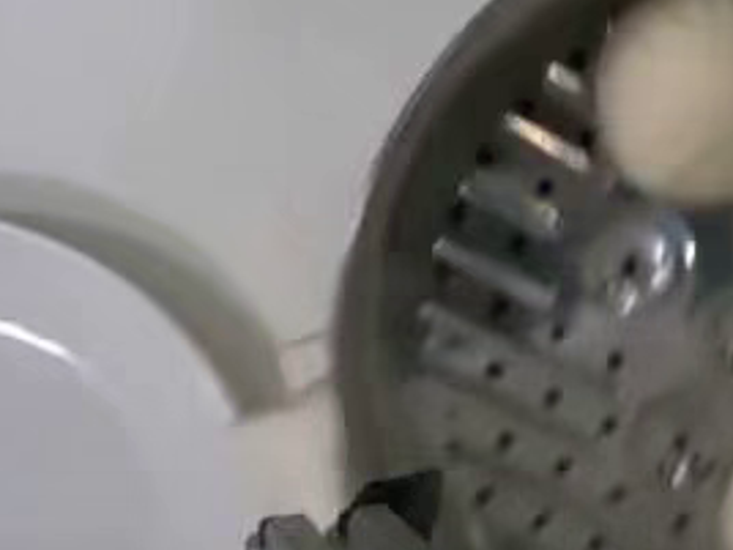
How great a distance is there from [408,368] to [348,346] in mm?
69

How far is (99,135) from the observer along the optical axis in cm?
48.0

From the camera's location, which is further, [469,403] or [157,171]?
[157,171]

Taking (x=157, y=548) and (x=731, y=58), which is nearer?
(x=731, y=58)

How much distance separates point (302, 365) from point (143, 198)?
0.375ft

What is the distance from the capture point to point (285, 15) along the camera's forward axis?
464mm

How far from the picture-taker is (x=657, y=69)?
0.287m

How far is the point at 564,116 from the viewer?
1.035ft

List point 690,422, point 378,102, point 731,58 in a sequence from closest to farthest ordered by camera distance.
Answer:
1. point 731,58
2. point 690,422
3. point 378,102

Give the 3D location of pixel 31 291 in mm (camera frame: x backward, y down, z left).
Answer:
(-476, 8, 155)

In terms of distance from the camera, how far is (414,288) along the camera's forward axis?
12.87 inches

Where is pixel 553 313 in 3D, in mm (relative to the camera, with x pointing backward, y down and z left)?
(-330, 14, -70)

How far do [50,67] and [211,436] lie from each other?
0.642 feet

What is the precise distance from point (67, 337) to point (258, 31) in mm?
177

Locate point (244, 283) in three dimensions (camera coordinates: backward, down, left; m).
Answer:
(-0.485, 0.004, 0.059)

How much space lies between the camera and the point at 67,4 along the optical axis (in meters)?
0.472

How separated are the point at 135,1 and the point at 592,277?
274 mm

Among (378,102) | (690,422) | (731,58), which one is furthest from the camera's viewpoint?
(378,102)

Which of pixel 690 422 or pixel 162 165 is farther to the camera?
pixel 162 165

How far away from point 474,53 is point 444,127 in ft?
0.102

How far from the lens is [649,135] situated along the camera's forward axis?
0.294 meters

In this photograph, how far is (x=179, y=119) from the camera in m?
0.475

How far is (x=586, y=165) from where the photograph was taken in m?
0.318
